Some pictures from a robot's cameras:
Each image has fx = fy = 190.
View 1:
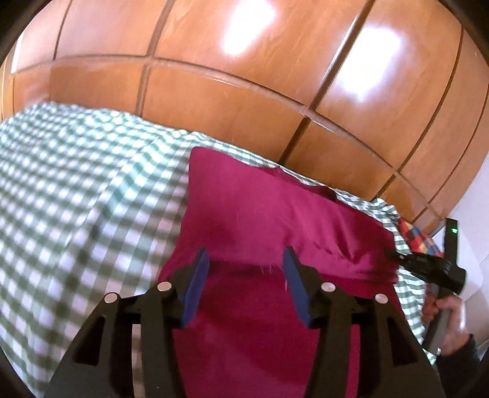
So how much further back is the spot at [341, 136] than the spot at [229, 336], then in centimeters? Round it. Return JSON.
{"result_cm": 30}
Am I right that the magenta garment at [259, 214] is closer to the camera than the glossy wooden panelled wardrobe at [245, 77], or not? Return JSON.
{"result": true}
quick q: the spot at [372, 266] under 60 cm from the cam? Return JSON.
{"result": true}
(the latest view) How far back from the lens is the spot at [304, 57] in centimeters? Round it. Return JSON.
{"result_cm": 31}
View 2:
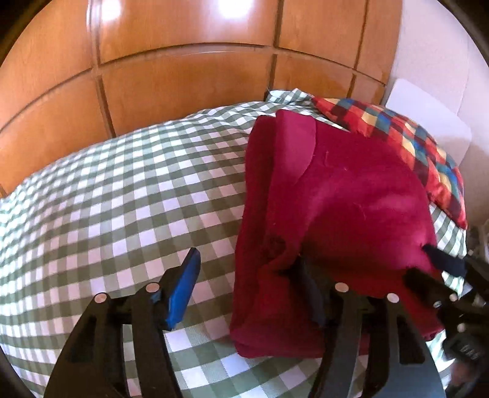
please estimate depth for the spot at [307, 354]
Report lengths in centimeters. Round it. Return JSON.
{"result_cm": 7}
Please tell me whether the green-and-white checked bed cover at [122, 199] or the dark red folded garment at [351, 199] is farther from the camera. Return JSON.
{"result": "green-and-white checked bed cover"}
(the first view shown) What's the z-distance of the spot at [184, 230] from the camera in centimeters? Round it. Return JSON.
{"result_cm": 19}
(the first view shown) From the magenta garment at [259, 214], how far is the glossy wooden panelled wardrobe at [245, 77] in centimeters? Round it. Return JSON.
{"result_cm": 32}
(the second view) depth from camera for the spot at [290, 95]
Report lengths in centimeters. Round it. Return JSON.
{"result_cm": 41}
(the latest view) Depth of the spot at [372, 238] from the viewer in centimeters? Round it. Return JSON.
{"result_cm": 10}
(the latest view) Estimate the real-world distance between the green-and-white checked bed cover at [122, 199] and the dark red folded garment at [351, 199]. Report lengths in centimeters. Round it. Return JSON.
{"result_cm": 21}
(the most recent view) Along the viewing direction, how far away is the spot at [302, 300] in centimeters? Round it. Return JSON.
{"result_cm": 9}
